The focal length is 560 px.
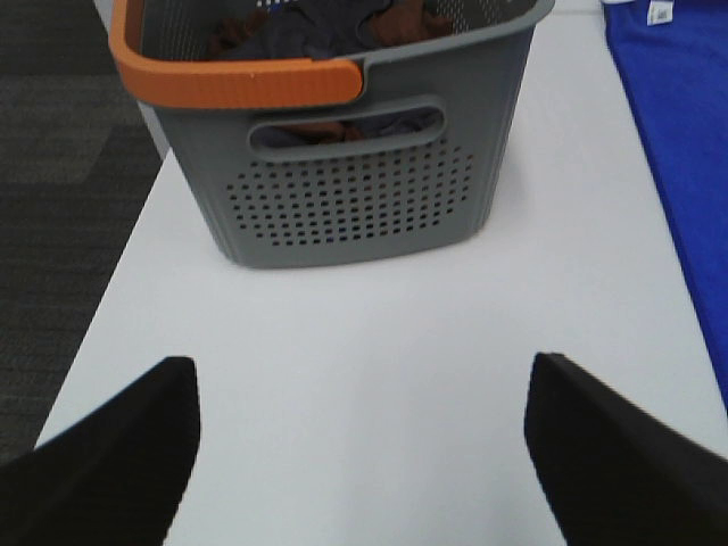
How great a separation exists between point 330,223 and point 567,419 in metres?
0.32

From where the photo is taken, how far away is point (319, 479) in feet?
1.15

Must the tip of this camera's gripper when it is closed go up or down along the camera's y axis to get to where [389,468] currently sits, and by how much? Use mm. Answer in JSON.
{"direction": "down", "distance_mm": 105}

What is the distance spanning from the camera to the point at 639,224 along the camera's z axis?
0.46 meters

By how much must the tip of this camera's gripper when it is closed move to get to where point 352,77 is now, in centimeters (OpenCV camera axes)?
(-0.5, -12.2, 17.8)

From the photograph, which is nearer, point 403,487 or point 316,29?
point 403,487

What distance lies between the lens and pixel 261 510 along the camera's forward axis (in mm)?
340

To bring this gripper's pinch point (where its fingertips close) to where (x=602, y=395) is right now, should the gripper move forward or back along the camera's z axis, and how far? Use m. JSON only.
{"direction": "back", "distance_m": 0.023}

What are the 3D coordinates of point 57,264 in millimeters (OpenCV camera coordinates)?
(-754, 41, 1405)

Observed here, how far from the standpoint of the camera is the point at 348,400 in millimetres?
381

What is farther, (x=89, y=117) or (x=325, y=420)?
(x=89, y=117)

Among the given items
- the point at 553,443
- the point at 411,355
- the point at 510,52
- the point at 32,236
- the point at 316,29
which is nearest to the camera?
the point at 553,443

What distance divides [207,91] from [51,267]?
1298mm

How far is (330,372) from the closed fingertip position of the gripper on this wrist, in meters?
0.28

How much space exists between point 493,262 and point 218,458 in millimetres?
247

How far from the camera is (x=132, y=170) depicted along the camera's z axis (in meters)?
1.60

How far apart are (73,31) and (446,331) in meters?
2.19

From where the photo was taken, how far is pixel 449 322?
41.5 cm

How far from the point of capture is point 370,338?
0.41m

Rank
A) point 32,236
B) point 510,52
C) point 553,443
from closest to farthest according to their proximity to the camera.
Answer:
1. point 553,443
2. point 510,52
3. point 32,236

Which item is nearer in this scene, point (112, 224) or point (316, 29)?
point (316, 29)

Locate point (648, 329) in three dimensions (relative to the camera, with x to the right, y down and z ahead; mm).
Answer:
(203, 58, 401)

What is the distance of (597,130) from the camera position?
536 millimetres

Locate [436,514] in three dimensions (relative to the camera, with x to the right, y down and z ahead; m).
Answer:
(0.044, 0.157, 0.333)

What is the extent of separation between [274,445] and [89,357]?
0.523 ft

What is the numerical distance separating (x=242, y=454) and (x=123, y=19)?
273mm

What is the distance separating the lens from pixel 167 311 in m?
0.44
